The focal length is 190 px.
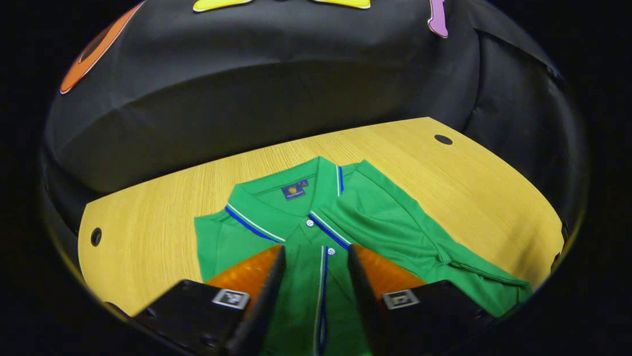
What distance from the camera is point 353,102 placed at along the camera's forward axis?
0.353 m

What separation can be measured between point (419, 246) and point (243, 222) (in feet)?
0.629

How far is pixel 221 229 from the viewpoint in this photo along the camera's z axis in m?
0.188

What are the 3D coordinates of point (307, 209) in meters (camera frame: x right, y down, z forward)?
(-0.010, 0.043, 0.216)

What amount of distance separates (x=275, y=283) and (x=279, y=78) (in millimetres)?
311

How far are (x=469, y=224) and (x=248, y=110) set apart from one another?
382 millimetres

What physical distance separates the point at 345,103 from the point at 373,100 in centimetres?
7.5

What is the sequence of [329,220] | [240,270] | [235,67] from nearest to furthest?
[240,270]
[329,220]
[235,67]

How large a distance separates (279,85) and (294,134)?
0.118 metres

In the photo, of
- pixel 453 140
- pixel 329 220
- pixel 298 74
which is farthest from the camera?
pixel 453 140

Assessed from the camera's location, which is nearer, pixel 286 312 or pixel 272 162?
pixel 286 312

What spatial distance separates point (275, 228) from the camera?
0.191 metres

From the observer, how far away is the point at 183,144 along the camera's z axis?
26.4cm

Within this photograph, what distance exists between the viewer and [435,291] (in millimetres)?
58

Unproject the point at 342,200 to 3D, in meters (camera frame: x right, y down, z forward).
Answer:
(0.031, 0.030, 0.212)

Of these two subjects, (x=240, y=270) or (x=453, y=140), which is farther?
(x=453, y=140)

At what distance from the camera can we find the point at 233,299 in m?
0.061

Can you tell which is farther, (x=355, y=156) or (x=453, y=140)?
(x=453, y=140)

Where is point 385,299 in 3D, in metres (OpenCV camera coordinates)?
(0.031, 0.061, 0.061)

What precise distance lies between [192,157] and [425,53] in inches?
24.30

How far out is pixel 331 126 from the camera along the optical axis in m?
0.377

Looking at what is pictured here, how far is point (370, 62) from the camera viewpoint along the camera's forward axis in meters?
0.289

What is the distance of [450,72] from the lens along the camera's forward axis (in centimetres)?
38.8
